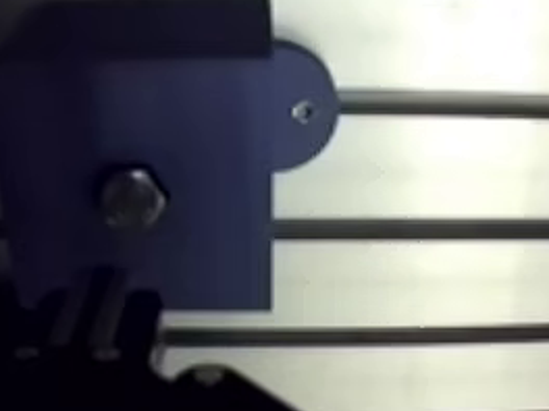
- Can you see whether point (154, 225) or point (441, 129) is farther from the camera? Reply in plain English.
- Point (441, 129) is deeper.
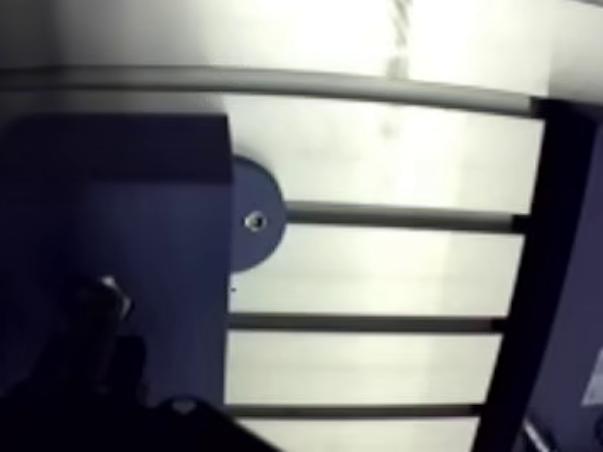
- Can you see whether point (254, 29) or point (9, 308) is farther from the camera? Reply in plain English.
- Point (254, 29) is deeper.
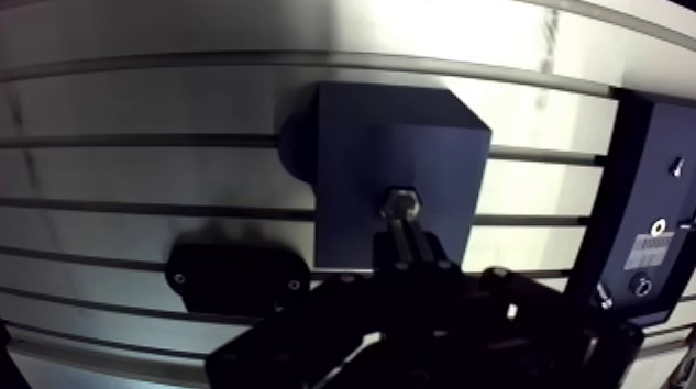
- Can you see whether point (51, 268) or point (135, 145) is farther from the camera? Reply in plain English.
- Point (51, 268) is deeper.
